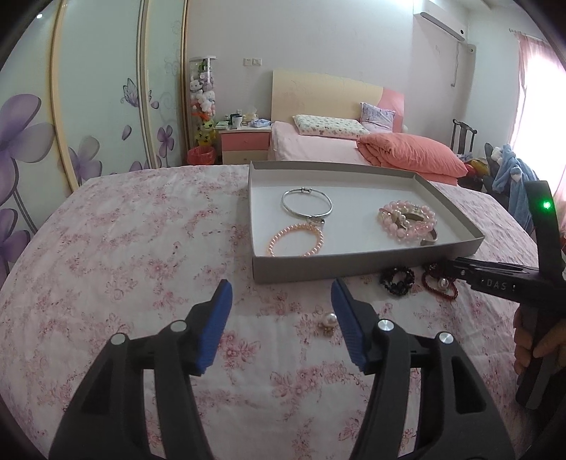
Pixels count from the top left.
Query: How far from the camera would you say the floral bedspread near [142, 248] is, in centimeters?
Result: Estimated at 21 cm.
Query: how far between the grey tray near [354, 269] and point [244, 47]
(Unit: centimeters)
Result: ~226 cm
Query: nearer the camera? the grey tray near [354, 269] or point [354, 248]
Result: The grey tray near [354, 269], by the look of it.
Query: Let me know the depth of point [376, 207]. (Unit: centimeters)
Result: Somewhere near 31 cm.
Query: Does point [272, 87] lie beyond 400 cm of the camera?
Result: no
